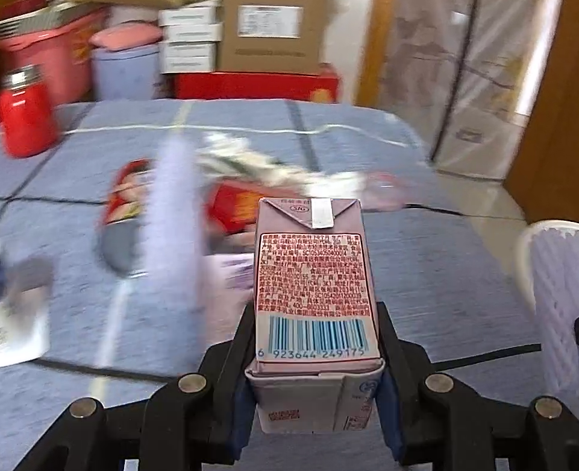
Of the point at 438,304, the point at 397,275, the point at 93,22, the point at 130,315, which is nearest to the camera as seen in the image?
the point at 130,315

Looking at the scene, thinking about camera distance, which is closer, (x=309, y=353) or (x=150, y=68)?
(x=309, y=353)

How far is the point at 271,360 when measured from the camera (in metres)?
0.09

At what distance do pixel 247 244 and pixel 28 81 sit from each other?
13.81 inches

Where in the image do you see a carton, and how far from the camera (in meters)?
[316, 295], 0.101 meters

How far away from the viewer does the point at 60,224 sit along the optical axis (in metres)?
0.27

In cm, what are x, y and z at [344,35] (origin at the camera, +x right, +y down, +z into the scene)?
(14.3, -54.4, 90.0)

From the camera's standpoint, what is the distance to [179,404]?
0.233 feet

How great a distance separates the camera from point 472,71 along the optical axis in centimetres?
120.6

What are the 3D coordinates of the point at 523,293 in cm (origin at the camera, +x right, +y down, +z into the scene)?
(18.9, 5.0, 25.6)

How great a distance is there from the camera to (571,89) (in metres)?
0.97

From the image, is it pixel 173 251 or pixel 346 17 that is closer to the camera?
pixel 173 251

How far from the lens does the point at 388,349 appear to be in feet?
0.29

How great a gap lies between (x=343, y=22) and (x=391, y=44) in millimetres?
368

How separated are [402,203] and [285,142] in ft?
0.55

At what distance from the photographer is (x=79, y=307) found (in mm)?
214

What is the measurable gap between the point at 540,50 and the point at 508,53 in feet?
0.57

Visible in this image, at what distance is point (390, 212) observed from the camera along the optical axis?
0.32 metres
